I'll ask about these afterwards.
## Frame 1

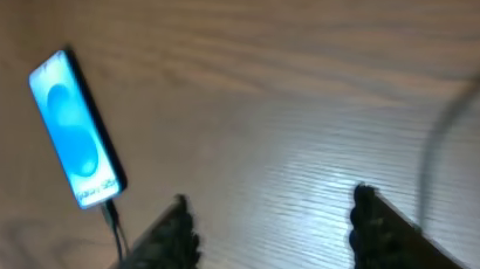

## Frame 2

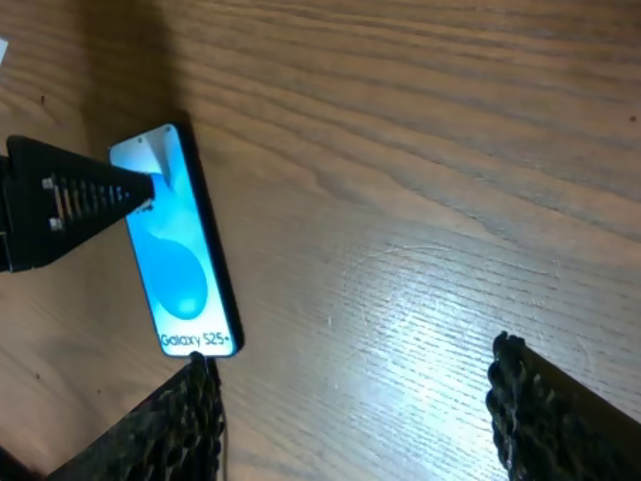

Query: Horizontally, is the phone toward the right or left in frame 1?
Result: left
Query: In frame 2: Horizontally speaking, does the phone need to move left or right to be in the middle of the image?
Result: right
